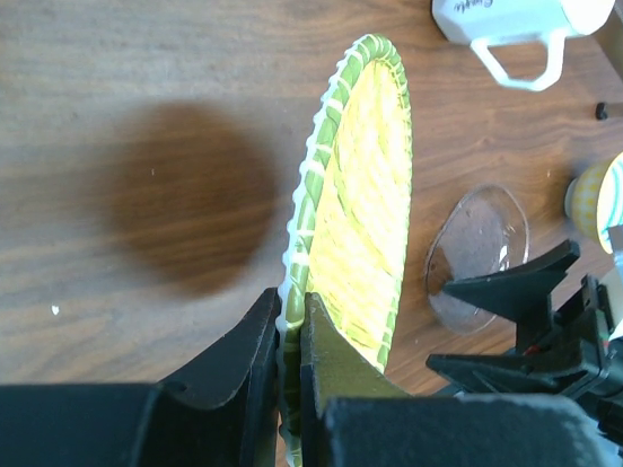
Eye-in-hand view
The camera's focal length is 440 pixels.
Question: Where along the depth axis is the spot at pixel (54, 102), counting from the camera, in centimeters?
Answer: 22.8 centimeters, roughly.

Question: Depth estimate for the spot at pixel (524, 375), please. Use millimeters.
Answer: Somewhere near 314 millimeters.

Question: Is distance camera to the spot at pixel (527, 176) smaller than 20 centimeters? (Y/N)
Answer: N

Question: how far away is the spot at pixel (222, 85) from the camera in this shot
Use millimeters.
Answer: Around 276 millimeters.

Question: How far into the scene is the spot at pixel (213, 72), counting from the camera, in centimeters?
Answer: That's 27.1 centimeters.

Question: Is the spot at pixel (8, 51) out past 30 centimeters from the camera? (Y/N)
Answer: N

